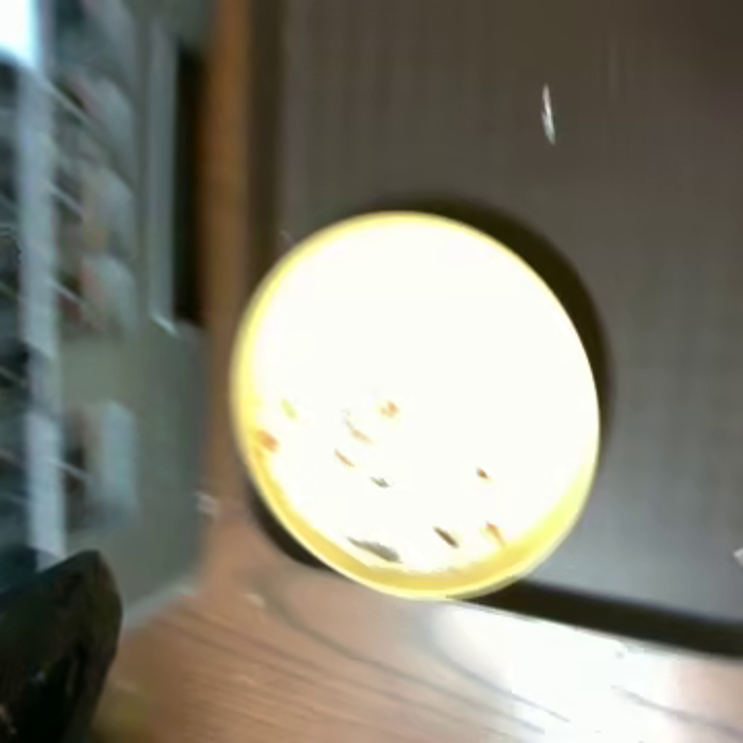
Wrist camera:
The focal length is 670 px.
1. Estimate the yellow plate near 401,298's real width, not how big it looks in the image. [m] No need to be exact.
0.19 metres
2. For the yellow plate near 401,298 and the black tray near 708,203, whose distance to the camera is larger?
the yellow plate
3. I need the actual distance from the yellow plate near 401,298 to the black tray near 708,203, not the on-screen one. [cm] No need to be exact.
15 centimetres
